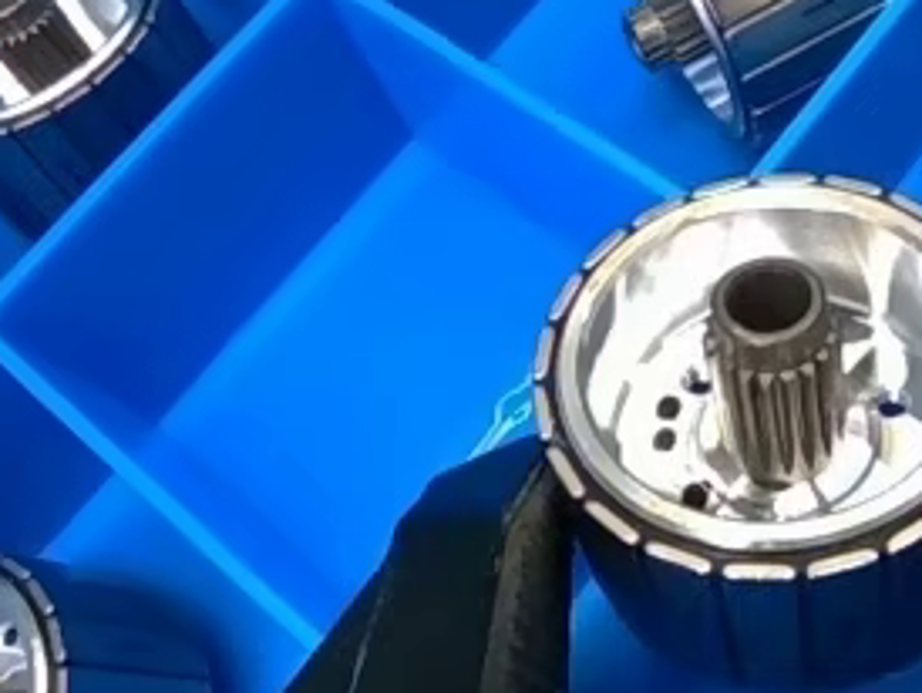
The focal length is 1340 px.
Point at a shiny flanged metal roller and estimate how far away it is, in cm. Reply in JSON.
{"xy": [785, 368], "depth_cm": 9.7}
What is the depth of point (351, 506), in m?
0.154
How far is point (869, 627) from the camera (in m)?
0.101
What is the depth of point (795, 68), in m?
0.147
